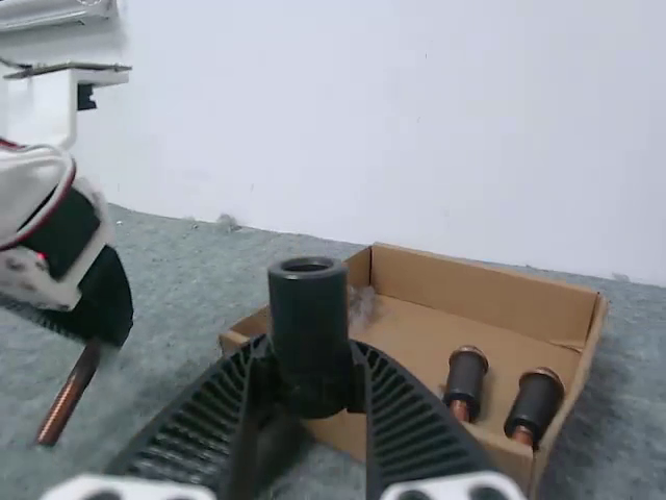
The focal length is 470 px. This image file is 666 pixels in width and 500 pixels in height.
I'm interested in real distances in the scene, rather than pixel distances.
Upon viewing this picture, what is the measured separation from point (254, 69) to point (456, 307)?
0.314 meters

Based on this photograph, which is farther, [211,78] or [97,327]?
[211,78]

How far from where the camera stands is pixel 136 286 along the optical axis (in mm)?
412

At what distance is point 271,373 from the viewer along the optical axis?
0.366 ft

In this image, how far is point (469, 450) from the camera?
8.2 cm

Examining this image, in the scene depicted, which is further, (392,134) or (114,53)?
(114,53)

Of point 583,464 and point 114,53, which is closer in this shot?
point 583,464

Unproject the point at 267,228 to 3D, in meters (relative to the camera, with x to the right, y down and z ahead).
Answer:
(-0.085, -0.025, 0.535)

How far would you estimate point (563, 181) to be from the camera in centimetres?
37.5

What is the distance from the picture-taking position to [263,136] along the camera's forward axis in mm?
494

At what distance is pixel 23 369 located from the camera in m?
0.301

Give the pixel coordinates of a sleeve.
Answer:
(309,302)

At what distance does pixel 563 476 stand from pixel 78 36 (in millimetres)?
663

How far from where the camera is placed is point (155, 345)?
0.320 meters

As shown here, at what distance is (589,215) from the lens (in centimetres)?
37.5

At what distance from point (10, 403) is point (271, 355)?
0.242 m

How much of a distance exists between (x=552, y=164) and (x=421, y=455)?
1.135 feet

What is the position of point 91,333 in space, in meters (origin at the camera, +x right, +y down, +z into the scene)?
(-0.110, 0.036, 0.205)
